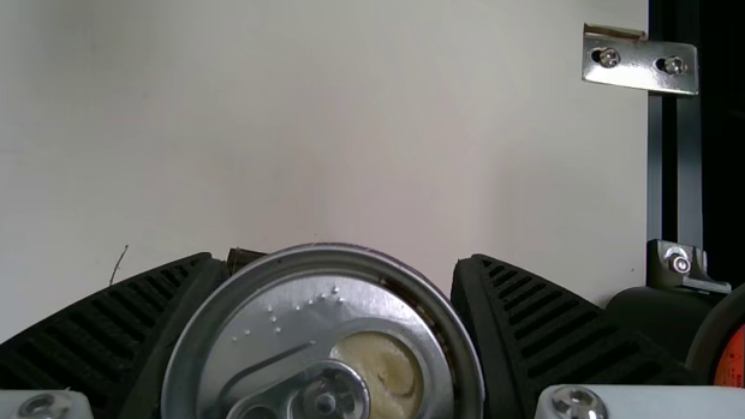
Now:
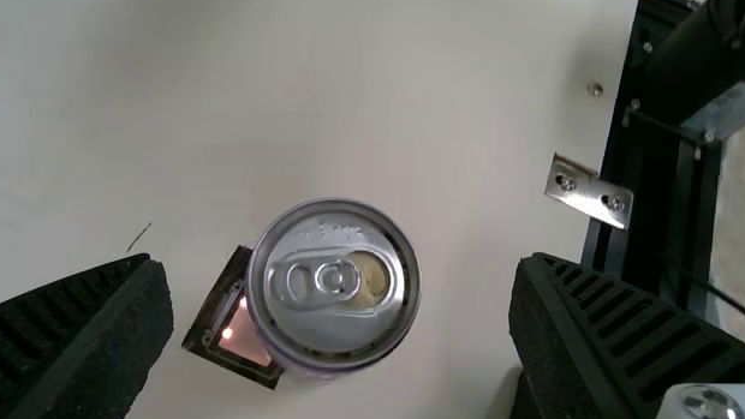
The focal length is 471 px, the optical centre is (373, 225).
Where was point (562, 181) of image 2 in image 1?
[602, 57]
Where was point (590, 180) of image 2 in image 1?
[637, 45]
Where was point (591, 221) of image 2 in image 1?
[650, 95]
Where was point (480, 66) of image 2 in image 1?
out of view
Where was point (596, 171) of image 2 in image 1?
[643, 31]
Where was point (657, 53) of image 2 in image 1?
out of view
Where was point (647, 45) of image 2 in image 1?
out of view
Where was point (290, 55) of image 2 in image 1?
out of view
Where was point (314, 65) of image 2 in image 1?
[261, 0]
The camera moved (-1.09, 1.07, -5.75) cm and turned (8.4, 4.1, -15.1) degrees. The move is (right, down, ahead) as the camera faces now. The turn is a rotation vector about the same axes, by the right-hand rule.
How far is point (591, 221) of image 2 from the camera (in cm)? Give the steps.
Same point in image 1: (650, 95)
Lens distortion: small
With the camera's turn undone = (650, 95) rotated by (-8.4, -4.1, 15.1) degrees = (616, 237)
Disparity in x = 616 - 591 = 25 px
Pixels from centre = 616 - 373 = 243 px
Depth = (focal length · move right - pixels from centre · move ahead) / disparity = (471 · (-1.09) - 243 · (-5.75)) / 25 = (-513.39 - (-1397.25)) / 25 = 883.86 / 25 = 35.4 cm
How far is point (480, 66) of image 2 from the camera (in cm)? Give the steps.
Same point in image 1: out of view, so can't triangulate
Depth ≈ 37.8 cm
